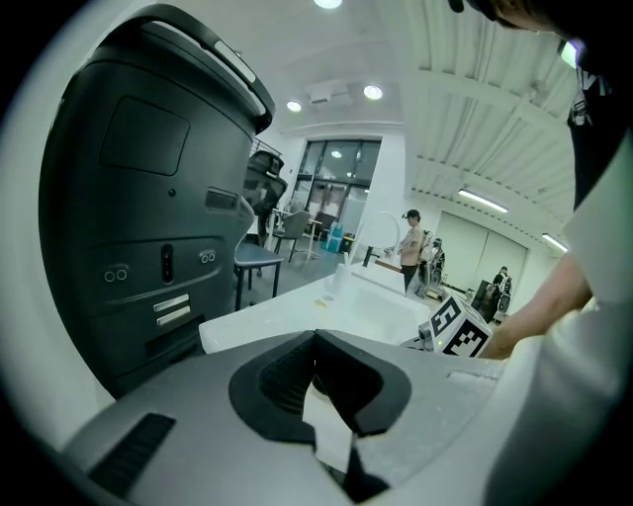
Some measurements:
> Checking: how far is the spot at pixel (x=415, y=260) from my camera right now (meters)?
2.041 m.
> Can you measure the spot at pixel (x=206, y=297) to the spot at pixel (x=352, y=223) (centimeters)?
507.7 cm.
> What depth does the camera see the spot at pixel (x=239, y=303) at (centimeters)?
76.3 cm.
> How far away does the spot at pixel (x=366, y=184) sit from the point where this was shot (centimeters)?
470.3 cm.
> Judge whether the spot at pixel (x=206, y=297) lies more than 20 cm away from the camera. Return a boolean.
True
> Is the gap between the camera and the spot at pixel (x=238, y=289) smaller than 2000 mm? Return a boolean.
True
